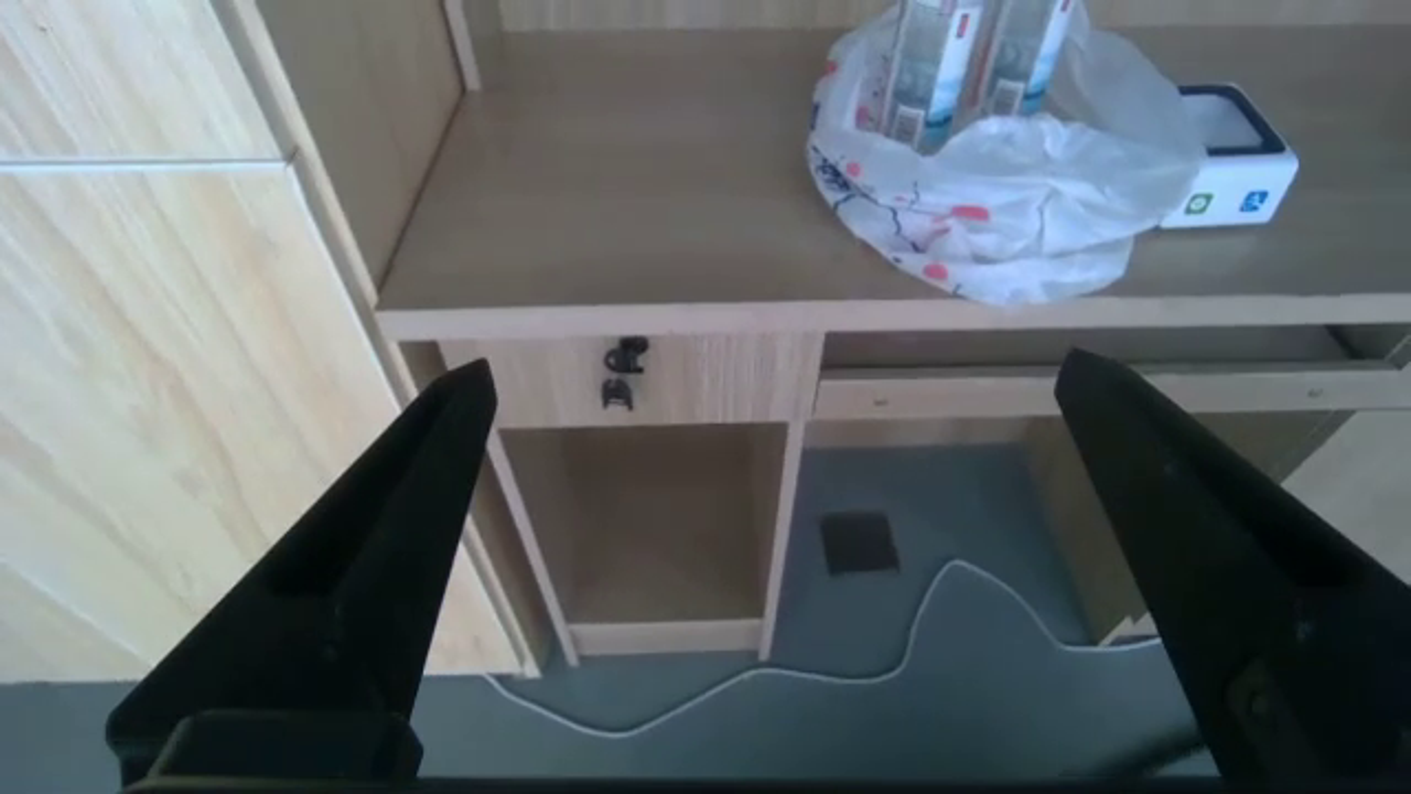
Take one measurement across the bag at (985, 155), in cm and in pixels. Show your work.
Physical size ≈ 26.9 cm
Edges: (810, 155), (1204, 155)
Size in pixels = 1204 - 810 = 394 px
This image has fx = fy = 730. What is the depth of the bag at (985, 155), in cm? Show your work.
Depth = focal length * physical size / size in pixels = 730 * 26.9 / 394 = 49.8 cm
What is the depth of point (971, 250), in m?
0.495
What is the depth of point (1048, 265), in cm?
49.8
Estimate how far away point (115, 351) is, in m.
0.513
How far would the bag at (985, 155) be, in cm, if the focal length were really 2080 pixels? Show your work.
Depth = focal length * physical size / size in pixels = 2080 * 26.9 / 394 = 142.0 cm
